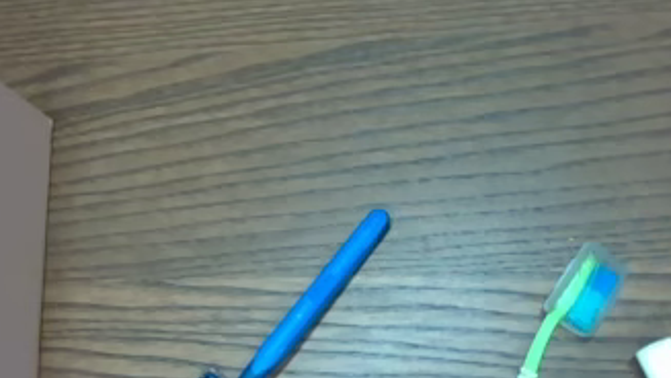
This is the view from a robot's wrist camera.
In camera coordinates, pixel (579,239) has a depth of 29.5 cm.
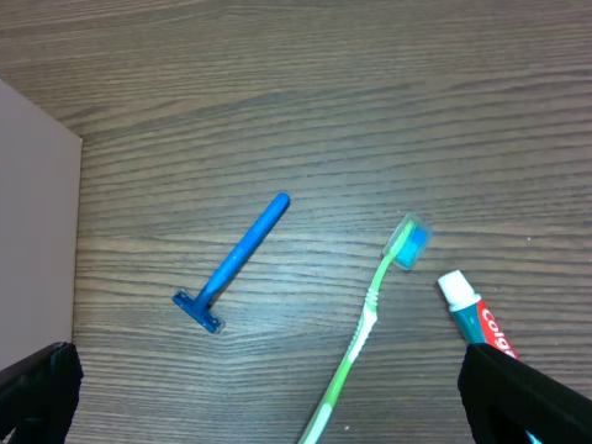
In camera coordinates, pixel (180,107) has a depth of 33.5 cm.
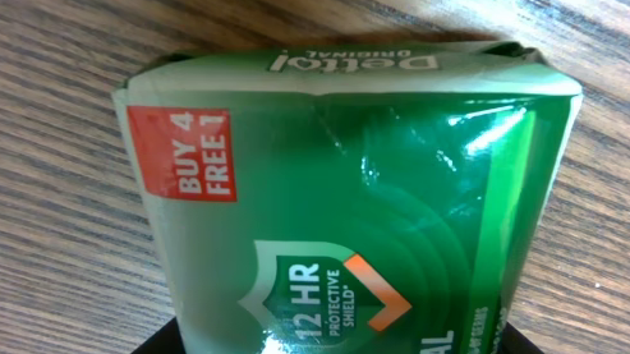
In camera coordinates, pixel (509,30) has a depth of 6.2 cm.
